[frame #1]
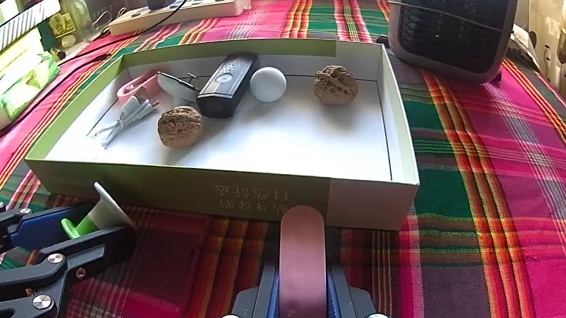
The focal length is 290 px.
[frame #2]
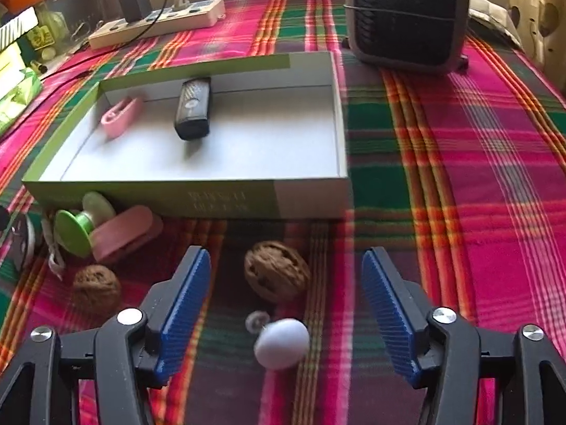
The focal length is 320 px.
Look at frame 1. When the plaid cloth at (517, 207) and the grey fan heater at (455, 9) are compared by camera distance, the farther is the grey fan heater.
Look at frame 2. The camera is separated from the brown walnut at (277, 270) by 139 millimeters.
